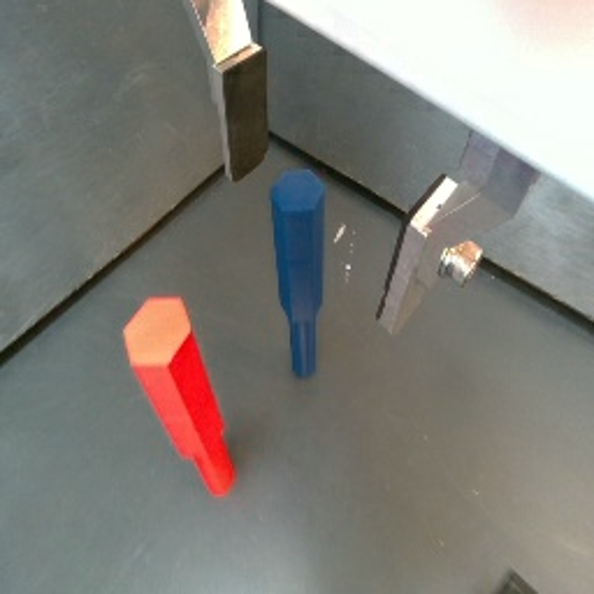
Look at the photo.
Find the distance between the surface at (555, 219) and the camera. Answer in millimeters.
231 mm

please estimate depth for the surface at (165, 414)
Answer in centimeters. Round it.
13 cm

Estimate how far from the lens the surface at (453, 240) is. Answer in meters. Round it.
0.10 m

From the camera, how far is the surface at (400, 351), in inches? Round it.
9 in

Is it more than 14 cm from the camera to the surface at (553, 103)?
no

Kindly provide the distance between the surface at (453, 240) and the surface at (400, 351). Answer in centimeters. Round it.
13 cm

